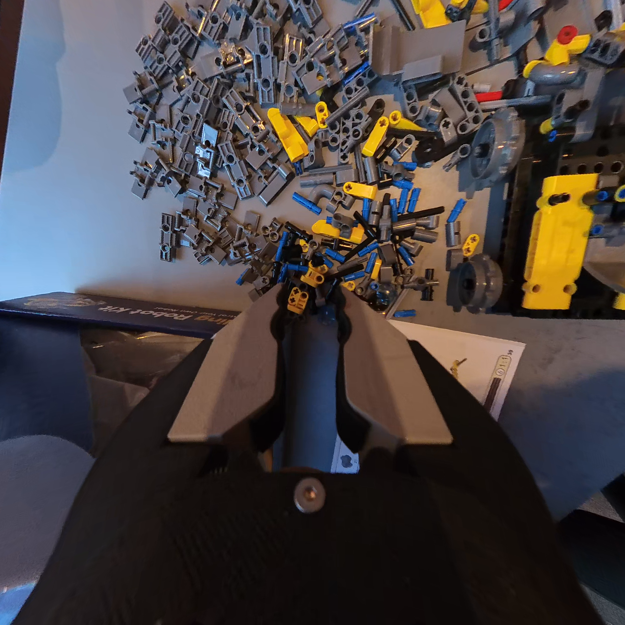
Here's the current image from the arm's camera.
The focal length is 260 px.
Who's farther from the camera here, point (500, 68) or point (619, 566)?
Point (619, 566) is further.
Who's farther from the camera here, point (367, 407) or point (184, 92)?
Point (184, 92) is further.
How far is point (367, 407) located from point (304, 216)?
About 6.5 inches, straight-line.
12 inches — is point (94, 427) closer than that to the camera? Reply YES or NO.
YES
